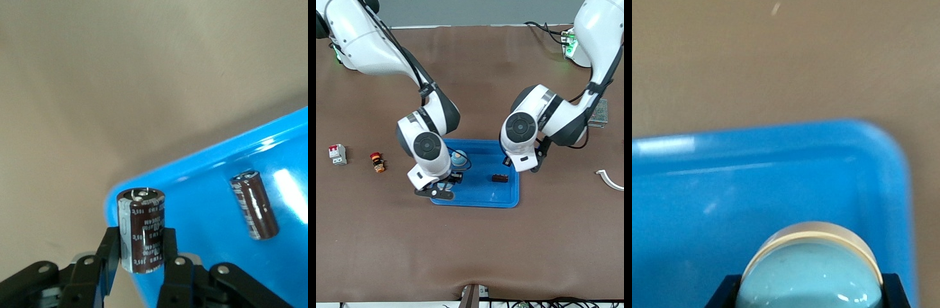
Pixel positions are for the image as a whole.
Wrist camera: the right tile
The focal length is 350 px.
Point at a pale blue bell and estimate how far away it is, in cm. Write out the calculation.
Pixel: (815, 286)
Endpoints: (736, 299), (882, 299)
Span in pixels = 882 - 736 = 146 px
Real span ≈ 5.5 cm
Depth = focal length * real span / span in pixels = 350 * 5.5 / 146 = 13.2 cm
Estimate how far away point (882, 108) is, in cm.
22.1
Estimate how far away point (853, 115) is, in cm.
22.1
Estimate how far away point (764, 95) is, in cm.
22.0
